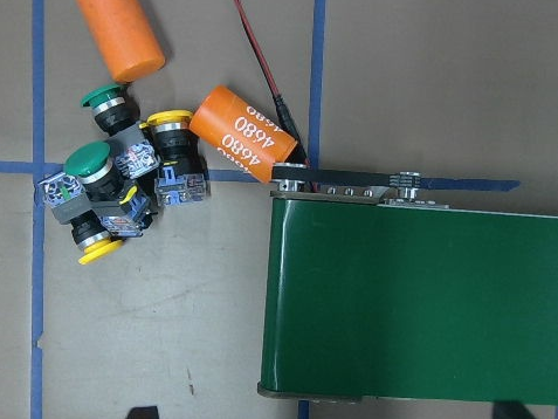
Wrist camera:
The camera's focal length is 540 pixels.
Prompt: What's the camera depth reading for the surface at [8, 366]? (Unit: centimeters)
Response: 48.1 centimeters or so.

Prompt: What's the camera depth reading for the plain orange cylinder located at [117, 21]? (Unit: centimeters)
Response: 42.6 centimeters or so.

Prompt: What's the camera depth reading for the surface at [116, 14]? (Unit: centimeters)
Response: 42.5 centimeters or so.

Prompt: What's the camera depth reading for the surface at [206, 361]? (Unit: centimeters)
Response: 48.7 centimeters or so.

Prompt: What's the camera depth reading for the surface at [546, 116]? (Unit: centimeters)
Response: 48.5 centimeters or so.

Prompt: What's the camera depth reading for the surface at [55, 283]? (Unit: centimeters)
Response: 47.9 centimeters or so.

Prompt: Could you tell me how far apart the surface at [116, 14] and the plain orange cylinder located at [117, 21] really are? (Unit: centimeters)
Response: They're about 0.5 centimeters apart.

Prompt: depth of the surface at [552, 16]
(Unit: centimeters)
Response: 48.0 centimeters, roughly.

